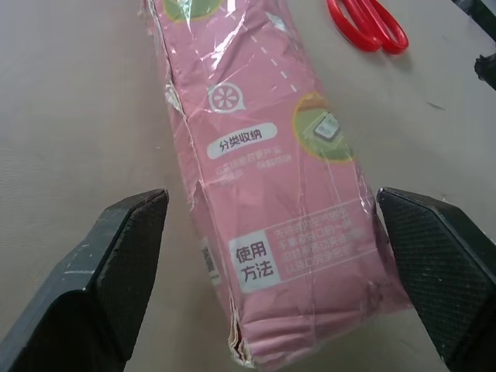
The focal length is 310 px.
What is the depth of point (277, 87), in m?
0.106
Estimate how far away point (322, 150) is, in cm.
9.7
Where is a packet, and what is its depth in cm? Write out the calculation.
Pixel: (263, 154)
Edges: (187, 193), (344, 138)
Span in the image = √((344 - 187)² + (193 - 138)²) = 166 px
Physical span ≈ 5.5 cm
Distance from the camera = focal length · physical span / span in the image = 310 · 5.5 / 166 = 10.3 cm
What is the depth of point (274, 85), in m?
0.106
